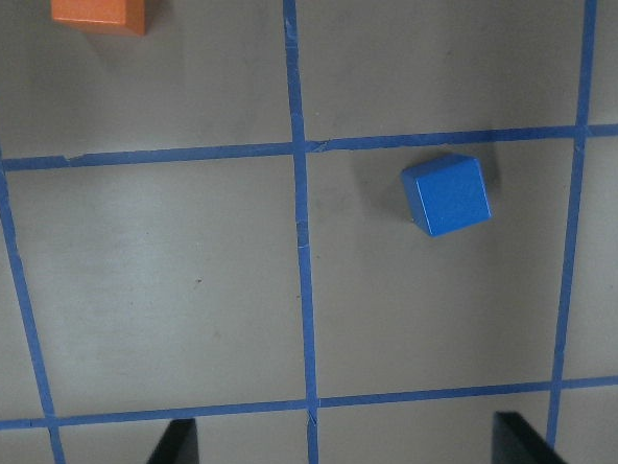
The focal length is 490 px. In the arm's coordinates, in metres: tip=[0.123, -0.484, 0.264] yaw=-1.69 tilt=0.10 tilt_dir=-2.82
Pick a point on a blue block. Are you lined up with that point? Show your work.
Blue block: at (446, 193)
Going straight down, the gripper lands at: (307, 256)
Gap right in the image ≈ 0.102 m
Gap up in the image ≈ 0.056 m
Image right, in the arm's axes = (cos(yaw), sin(yaw)) = (cos(-1.69), sin(-1.69)) = (-0.119, -0.993)
Image up, in the arm's axes = (-sin(yaw), cos(yaw)) = (0.993, -0.119)
Move = gap right × image right + gap up × image up = 0.102 × (-0.119, -0.993) + 0.056 × (0.993, -0.119) = (0.043, -0.108) m
New position = tip + move = (0.123, -0.484) + (0.043, -0.108) = (0.166, -0.592) m
Length of the move = √(0.043² + (-0.108)²) = 0.116 m
Lined up (within 0.02 m)? 0.116 ≥ 0.02, so no
